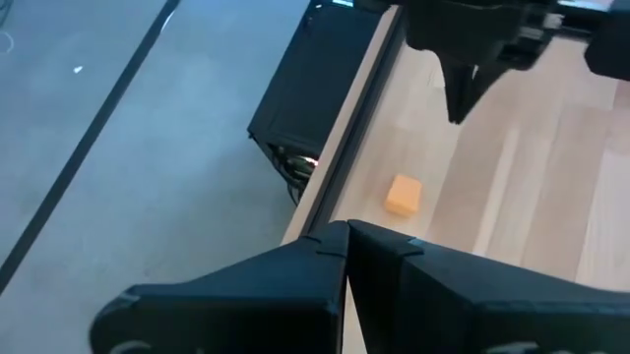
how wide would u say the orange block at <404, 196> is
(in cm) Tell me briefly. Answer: The physical width of the orange block at <404, 196> comes out to 3.2 cm.
